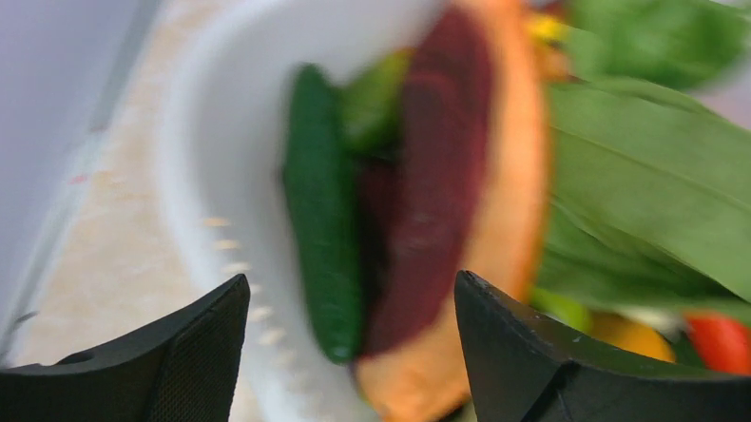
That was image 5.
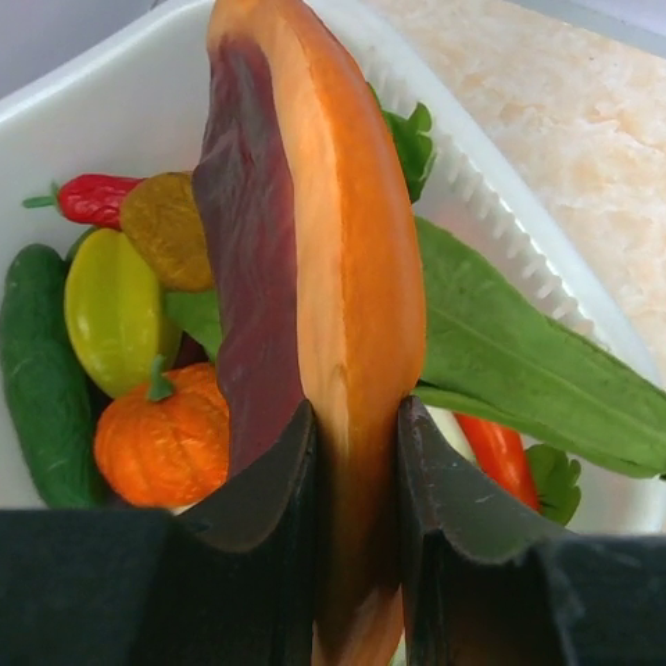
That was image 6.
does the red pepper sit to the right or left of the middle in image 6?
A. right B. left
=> B
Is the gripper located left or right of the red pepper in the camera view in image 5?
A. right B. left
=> B
